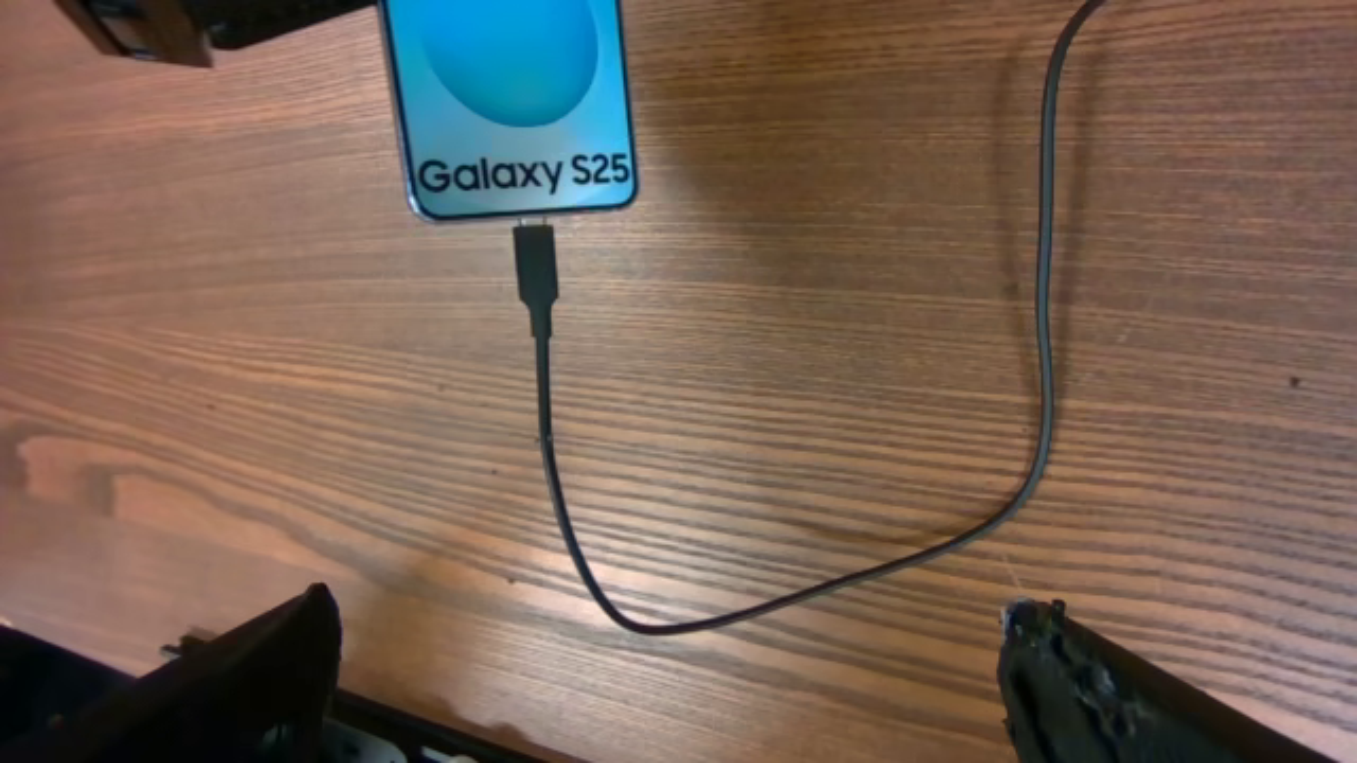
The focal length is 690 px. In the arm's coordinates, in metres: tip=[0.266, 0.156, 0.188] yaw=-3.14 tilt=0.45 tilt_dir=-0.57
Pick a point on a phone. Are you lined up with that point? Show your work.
Phone: at (505, 64)
Going straight down, the gripper lands at: (862, 382)
Error right in the picture ~ -0.092 m
Error up in the picture ~ 0.103 m
Picture right, in the arm's axes = (cos(yaw), sin(yaw)) = (cos(-3.14), sin(-3.14)) = (-1.000, -0.002)
Picture up, in the arm's axes = (-sin(yaw), cos(yaw)) = (0.002, -1.000)
Move = error right * picture right + error up * picture up = -0.092 * (-1.000, -0.002) + 0.103 * (0.002, -1.000) = (0.092, -0.103) m
New position = tip + move = (0.266, 0.156) + (0.092, -0.103) = (0.358, 0.053) m
Length of the move = sqrt(0.092**2 + (-0.103)**2) = 0.138 m
Lined up (within 0.02 m)? 0.138 >= 0.02, so no
